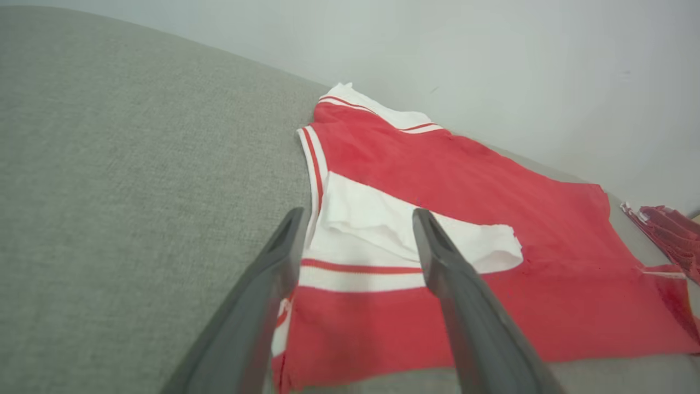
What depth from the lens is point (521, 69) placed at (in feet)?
1.76

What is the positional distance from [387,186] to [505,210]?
0.450ft

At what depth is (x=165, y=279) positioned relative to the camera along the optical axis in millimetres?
117

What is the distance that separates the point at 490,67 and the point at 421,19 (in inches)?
6.99

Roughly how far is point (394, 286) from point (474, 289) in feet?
0.30

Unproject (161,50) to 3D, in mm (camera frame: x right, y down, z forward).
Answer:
(-184, -151, 247)

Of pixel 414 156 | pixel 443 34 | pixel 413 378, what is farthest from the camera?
pixel 443 34

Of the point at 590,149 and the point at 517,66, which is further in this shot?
the point at 590,149

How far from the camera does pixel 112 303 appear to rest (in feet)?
0.34

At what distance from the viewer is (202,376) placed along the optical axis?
5.2cm

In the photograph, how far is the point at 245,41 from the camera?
45.0 cm

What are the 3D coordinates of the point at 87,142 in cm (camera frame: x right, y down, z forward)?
(-15.4, -3.8, 14.7)

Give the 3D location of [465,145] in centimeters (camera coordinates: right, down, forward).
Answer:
(14.1, -7.6, 32.7)

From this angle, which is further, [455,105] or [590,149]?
[590,149]

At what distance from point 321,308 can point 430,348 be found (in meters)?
0.06

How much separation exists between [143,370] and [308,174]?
5.47 inches

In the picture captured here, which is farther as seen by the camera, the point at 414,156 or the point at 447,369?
the point at 414,156

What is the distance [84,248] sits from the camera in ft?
0.37

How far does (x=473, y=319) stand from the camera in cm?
6.5

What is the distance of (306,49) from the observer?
1.552 ft

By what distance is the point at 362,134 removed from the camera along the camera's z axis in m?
0.24

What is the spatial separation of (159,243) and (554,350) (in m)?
0.25

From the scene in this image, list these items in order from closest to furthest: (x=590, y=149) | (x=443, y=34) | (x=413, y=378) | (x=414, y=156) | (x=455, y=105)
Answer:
(x=413, y=378) → (x=414, y=156) → (x=443, y=34) → (x=455, y=105) → (x=590, y=149)
